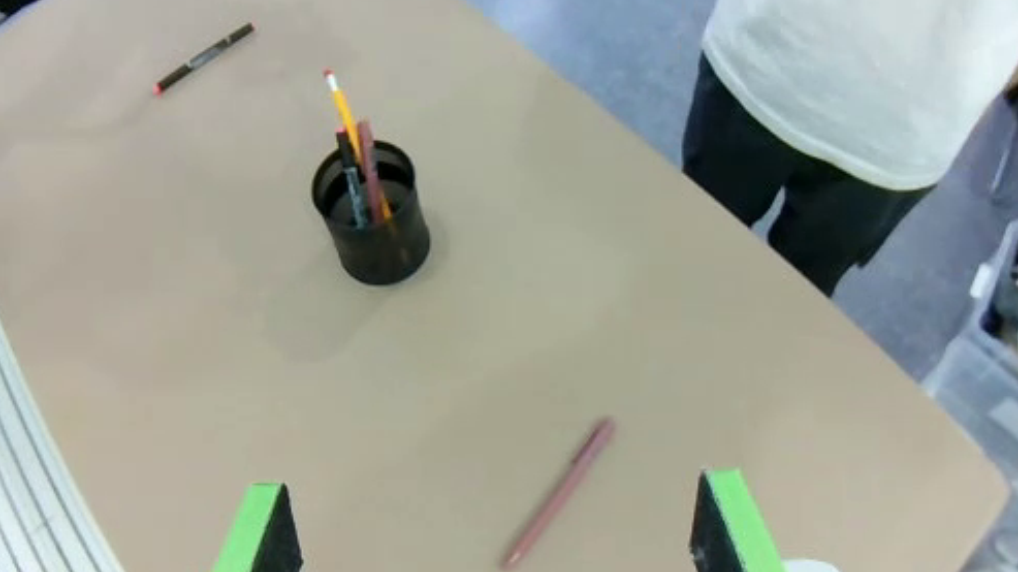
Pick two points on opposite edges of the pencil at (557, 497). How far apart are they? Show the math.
True span ≈ 13.6 cm
Edge pixels: (509, 568), (610, 422)
Apparent span = √((610 - 509)² + (568 - 422)²) = 178 px
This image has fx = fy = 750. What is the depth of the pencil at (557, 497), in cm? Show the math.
Distance = focal length · true span / apparent span = 750 · 13.6 / 178 = 57.3 cm
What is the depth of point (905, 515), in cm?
51.8
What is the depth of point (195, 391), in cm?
60.3
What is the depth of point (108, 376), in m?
0.612
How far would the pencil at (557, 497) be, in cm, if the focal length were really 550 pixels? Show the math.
Distance = focal length · true span / apparent span = 550 · 13.6 / 178 = 42.0 cm
